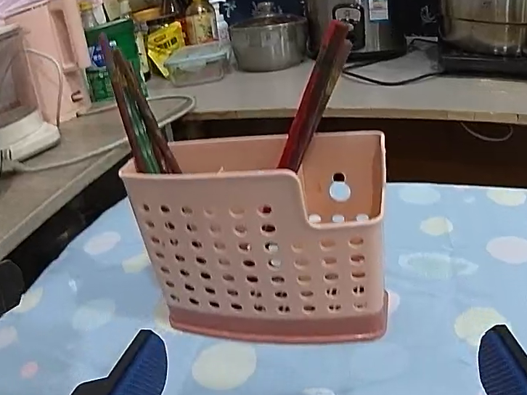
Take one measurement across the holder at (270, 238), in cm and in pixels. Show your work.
True size ≈ 15.9 cm
Edge pixels: (251, 136), (259, 340)
Size in pixels = √((259 - 251)² + (340 - 136)²) = 204 px
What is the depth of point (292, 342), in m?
0.341
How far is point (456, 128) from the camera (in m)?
0.778
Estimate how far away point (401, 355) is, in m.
0.321
